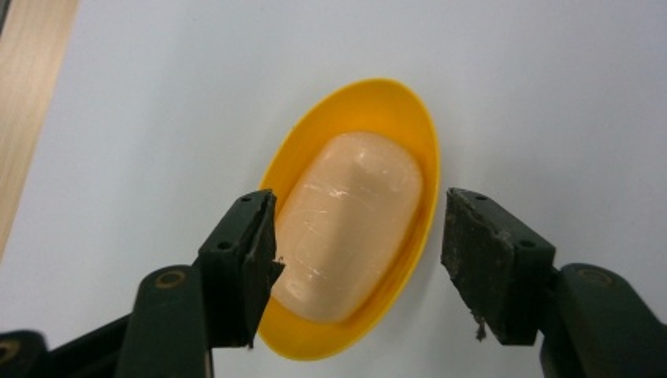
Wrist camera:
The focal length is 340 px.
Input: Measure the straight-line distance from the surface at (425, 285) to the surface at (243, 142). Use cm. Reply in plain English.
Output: Best guess: 14.0 cm.
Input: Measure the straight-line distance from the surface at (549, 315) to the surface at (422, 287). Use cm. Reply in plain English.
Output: 12.8 cm
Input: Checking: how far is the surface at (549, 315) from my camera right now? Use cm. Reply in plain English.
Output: 7.0 cm, roughly.
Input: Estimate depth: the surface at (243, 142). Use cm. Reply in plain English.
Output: I'd estimate 21.7 cm.
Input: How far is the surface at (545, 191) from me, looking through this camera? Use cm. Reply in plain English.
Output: I'd say 18.2 cm.
